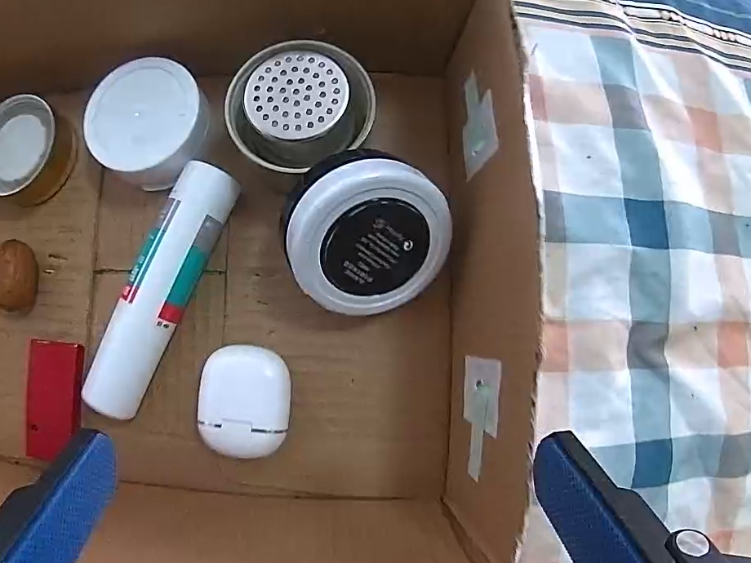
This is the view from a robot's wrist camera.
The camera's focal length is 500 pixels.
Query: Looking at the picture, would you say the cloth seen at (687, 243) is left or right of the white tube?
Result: right
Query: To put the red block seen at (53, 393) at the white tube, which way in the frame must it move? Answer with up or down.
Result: up
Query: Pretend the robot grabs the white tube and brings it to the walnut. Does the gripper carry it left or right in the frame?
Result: left
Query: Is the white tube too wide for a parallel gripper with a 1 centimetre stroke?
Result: yes
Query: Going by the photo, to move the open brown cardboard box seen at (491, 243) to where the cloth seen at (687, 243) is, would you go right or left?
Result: right
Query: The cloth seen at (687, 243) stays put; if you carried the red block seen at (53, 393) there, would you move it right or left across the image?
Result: right
